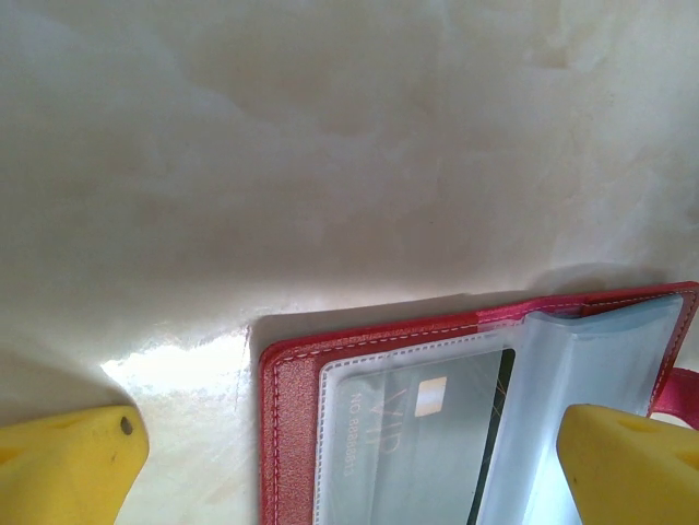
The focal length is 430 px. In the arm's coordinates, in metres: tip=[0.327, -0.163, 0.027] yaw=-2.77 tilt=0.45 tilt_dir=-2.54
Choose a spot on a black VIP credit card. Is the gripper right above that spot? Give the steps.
Black VIP credit card: at (416, 427)
Where the gripper would land: (325, 393)
Offset right in the image ≈ 0.025 m
Offset up in the image ≈ -0.017 m
Image right, in the arm's axes = (cos(yaw), sin(yaw)) = (cos(-2.77), sin(-2.77)) = (-0.932, -0.363)
Image up, in the arm's axes = (-sin(yaw), cos(yaw)) = (0.363, -0.932)
Move = offset right × image right + offset up × image up = 0.025 × (-0.932, -0.363) + (-0.017) × (0.363, -0.932) = (-0.029, 0.007) m
New position = tip + move = (0.327, -0.163) + (-0.029, 0.007) = (0.298, -0.156) m
Distance to move = √((-0.029)² + 0.007²) = 0.030 m
Lined up (within 0.02 m)? 0.030 ≥ 0.02, so no
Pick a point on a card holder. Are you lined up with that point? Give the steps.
Card holder: at (292, 365)
Where the gripper would land: (325, 393)
Offset right in the image ≈ -0.008 m
Offset up in the image ≈ 0.010 m
Image right, in the arm's axes = (cos(yaw), sin(yaw)) = (cos(-2.77), sin(-2.77)) = (-0.932, -0.363)
Image up, in the arm's axes = (-sin(yaw), cos(yaw)) = (0.363, -0.932)
Move = offset right × image right + offset up × image up = -0.008 × (-0.932, -0.363) + 0.010 × (0.363, -0.932) = (0.011, -0.006) m
New position = tip + move = (0.327, -0.163) + (0.011, -0.006) = (0.338, -0.169) m
Distance to move = √(0.011² + (-0.006)²) = 0.013 m
Lined up (within 0.02 m)? 0.013 < 0.02, so yes
